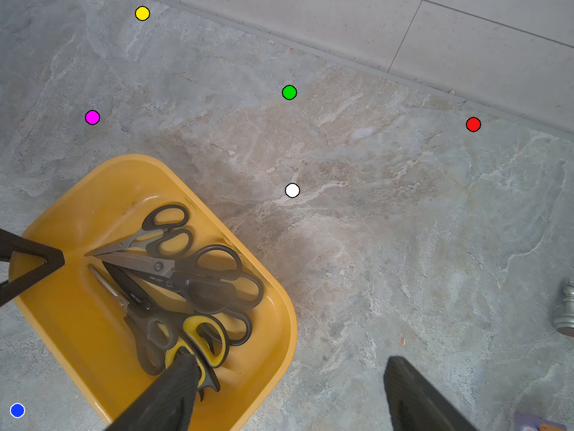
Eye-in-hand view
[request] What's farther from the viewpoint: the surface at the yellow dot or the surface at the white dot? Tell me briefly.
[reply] It would be the surface at the yellow dot.
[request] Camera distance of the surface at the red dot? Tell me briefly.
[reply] Roughly 32.9 cm from the viewpoint.
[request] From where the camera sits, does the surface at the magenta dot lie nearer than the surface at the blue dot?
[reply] no
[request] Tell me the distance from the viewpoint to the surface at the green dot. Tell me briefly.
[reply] 33.9 cm or so.
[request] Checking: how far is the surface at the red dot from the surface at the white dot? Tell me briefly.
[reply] About 26.1 cm.
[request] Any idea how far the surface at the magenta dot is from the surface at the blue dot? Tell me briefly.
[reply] Just about 32.1 cm.
